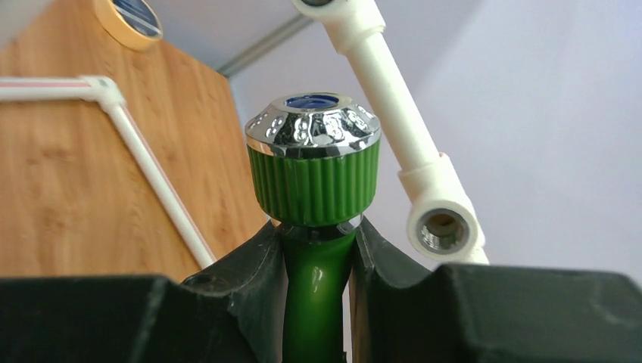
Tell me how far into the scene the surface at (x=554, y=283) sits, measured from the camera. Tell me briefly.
Looks like 1.3 in.
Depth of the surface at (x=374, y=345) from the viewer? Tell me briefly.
Approximately 2.5 in.
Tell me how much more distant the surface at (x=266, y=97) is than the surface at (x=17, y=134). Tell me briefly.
Looks like 18.5 in.
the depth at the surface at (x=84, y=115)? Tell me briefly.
Roughly 17.4 in from the viewpoint.
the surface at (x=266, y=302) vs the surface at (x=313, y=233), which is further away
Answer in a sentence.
The surface at (x=313, y=233) lies farther out.
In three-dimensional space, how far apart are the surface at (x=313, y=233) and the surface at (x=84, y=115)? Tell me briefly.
Roughly 18.9 in in a straight line.
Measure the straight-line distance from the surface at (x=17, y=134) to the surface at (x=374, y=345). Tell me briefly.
Close to 18.3 in.
